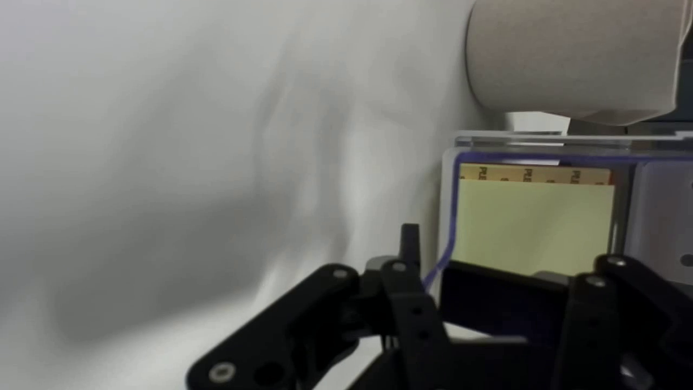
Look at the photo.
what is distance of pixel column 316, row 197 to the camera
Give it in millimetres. 160 millimetres.
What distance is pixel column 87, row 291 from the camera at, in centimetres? Estimated at 10.1 centimetres.
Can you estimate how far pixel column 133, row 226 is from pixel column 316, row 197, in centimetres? Around 7.0 centimetres.
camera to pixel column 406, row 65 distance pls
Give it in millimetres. 195 millimetres, roughly.
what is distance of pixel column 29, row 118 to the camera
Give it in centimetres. About 8.8 centimetres.
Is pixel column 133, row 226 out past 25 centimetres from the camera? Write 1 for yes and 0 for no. 0
